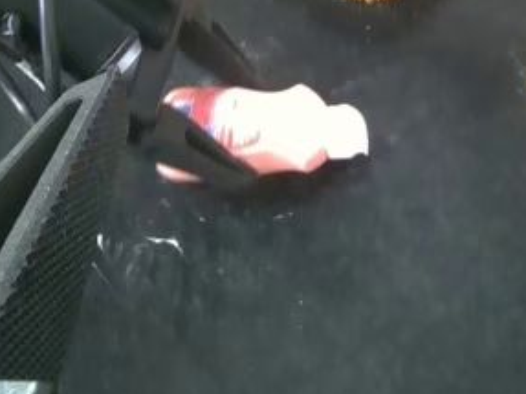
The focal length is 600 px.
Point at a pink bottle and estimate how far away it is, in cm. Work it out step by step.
Location: (284, 132)
Edge pixels: (265, 91), (268, 172)
Apparent size = √((268 - 265)² + (172 - 91)²) = 81 px
True size ≈ 4.3 cm
Distance from the camera = focal length × true size / apparent size = 600 × 4.3 / 81 = 31.9 cm
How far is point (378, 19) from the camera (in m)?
0.38
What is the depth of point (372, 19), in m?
0.38
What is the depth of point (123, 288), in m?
0.31
